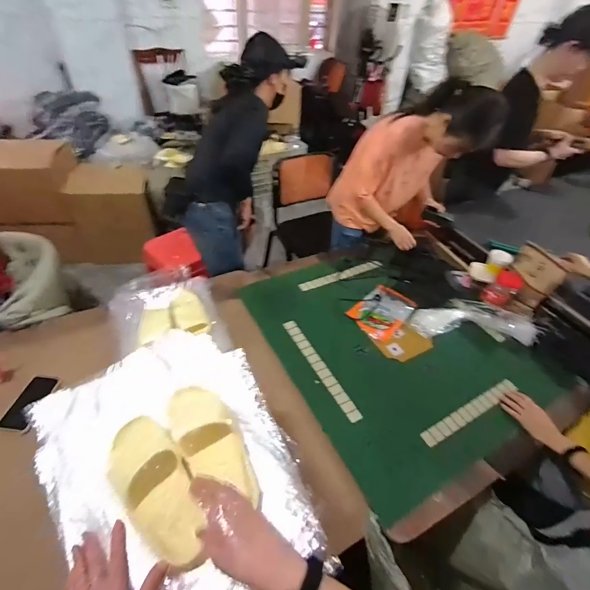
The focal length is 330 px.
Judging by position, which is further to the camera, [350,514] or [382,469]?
[382,469]

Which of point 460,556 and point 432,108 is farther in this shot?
point 432,108

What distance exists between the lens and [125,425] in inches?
23.17

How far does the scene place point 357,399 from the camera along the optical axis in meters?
1.305

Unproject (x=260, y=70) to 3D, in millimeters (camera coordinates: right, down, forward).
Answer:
(-148, -968, 1428)

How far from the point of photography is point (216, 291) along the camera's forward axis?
1286mm

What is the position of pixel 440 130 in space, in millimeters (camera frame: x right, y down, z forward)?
(533, -603, 1212)

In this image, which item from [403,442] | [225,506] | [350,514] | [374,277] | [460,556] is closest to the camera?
[225,506]

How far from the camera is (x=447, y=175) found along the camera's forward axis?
2175 millimetres

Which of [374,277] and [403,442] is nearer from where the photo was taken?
[403,442]

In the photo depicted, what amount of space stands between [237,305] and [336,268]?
0.473 m

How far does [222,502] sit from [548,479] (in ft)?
3.671

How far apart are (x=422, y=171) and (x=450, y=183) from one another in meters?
0.891

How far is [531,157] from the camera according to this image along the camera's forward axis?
5.560 ft

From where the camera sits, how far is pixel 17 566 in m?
0.801

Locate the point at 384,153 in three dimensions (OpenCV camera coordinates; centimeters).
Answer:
(35.0, -55.2, 129.3)

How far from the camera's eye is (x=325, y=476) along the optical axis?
2.729 ft

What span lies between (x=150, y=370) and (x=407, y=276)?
3.459 ft

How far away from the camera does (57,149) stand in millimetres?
2078

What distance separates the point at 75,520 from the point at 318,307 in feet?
3.281

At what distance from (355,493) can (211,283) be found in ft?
2.821

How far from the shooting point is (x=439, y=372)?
3.911 ft

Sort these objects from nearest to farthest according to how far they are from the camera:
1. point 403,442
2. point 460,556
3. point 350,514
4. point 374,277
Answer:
point 350,514
point 460,556
point 403,442
point 374,277
